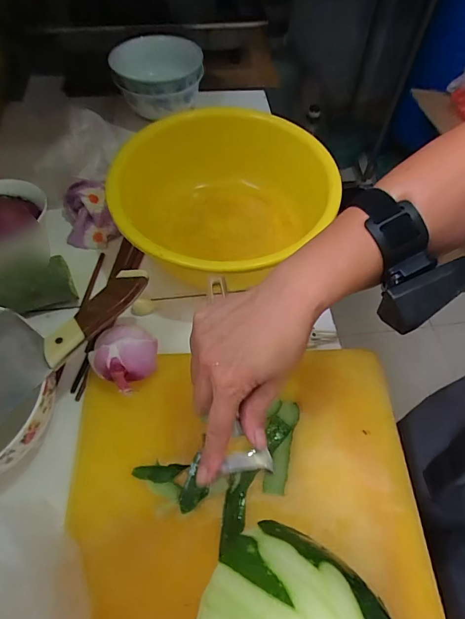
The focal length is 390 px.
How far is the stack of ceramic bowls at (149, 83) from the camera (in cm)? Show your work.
Edge pixels: (110, 72), (203, 72)
True span ≈ 15.6 cm
Span in pixels = 203 - 110 = 93 px
Distance = focal length × true span / span in pixels = 390 × 15.6 / 93 = 65.4 cm
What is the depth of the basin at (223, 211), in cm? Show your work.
Edge pixels: (105, 196), (341, 196)
True span ≈ 31.7 cm
Span in pixels = 341 - 105 = 236 px
Distance = focal length × true span / span in pixels = 390 × 31.7 / 236 = 52.4 cm
